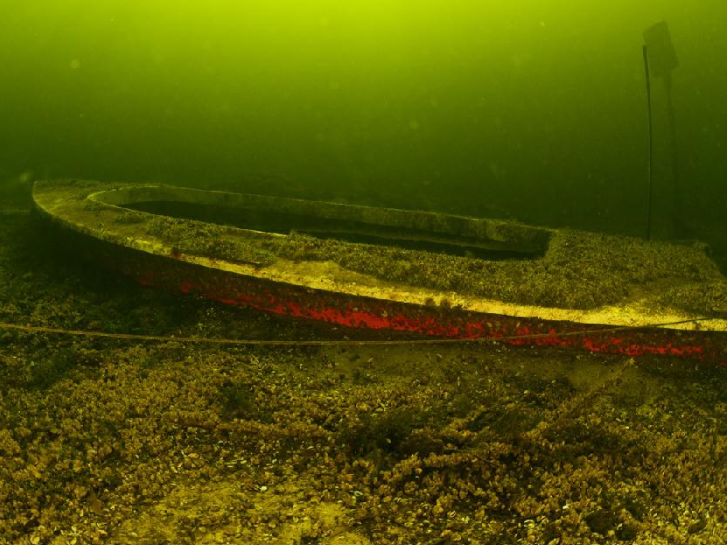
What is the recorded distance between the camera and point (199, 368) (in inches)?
269

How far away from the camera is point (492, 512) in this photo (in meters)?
4.91

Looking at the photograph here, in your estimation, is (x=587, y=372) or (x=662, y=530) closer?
(x=662, y=530)

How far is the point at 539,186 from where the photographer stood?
61.7 feet

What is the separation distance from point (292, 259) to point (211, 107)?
711 inches

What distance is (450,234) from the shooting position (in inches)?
422

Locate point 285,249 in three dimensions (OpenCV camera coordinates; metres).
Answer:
(-1.08, -0.31, 7.92)

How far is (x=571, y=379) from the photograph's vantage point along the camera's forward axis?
6.95 m

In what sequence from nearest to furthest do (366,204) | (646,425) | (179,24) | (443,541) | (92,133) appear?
1. (443,541)
2. (646,425)
3. (366,204)
4. (92,133)
5. (179,24)

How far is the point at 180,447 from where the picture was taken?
5410 millimetres

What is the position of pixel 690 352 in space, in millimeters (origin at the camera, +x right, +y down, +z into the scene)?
(3671, 897, 7122)

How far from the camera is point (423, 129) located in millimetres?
22623

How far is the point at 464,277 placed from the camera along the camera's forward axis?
7.21m

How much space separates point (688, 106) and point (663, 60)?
1067 cm

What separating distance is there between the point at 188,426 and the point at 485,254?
636 centimetres

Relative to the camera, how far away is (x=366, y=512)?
4.76 metres

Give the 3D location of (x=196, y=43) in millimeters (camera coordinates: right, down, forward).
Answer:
(-7994, -10975, 26781)

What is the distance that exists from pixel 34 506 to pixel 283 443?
2.16 m

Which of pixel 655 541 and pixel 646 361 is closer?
pixel 655 541

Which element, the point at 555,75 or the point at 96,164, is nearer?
the point at 96,164

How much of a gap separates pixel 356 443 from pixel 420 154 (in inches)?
662

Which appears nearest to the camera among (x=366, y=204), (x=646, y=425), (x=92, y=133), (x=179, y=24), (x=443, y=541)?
(x=443, y=541)

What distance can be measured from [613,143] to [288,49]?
14.7m
